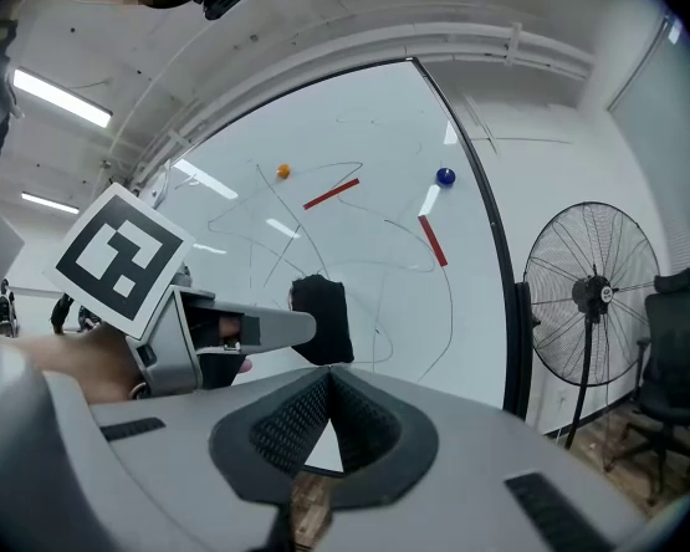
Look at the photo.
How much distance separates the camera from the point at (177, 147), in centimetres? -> Depth: 133.2 cm.
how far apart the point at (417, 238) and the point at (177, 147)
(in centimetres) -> approx 257.1 cm
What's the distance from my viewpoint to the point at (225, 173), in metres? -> Somewhere near 0.392 m.
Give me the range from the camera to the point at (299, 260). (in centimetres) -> The point at (299, 260) sits about 30.7 cm away.
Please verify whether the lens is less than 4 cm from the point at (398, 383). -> no
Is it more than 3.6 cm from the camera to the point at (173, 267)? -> yes
